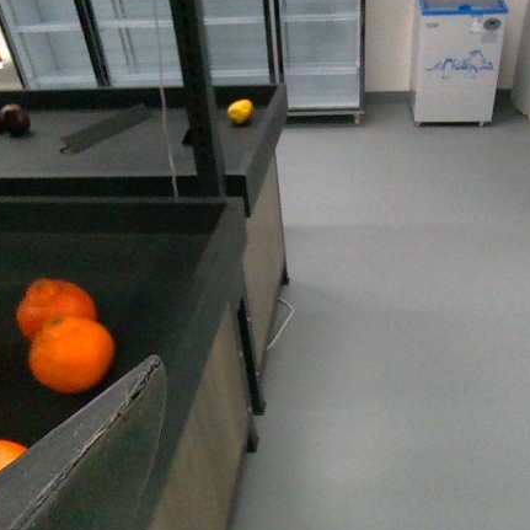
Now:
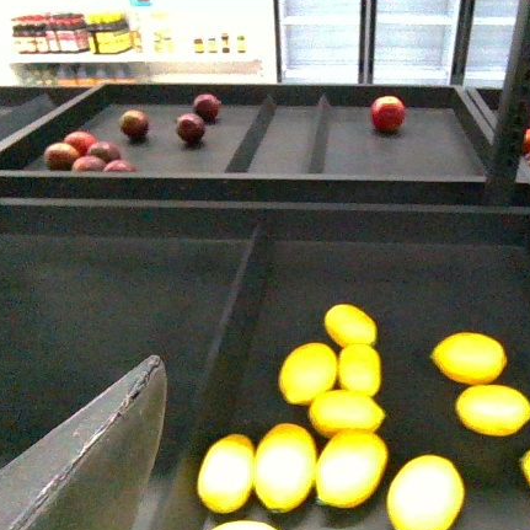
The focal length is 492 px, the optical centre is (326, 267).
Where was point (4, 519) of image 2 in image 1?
on the gripper
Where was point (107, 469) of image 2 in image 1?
on the gripper
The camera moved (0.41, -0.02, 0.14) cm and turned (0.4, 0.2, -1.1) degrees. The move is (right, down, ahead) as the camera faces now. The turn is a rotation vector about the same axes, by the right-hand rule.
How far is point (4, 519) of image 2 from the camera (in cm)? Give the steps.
Match in image 1: it moves with the camera, so can't triangulate
Depth by eye ≈ 6.0 cm
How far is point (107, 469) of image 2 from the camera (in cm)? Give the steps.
Match in image 1: it moves with the camera, so can't triangulate
Depth by eye ≈ 7.7 cm
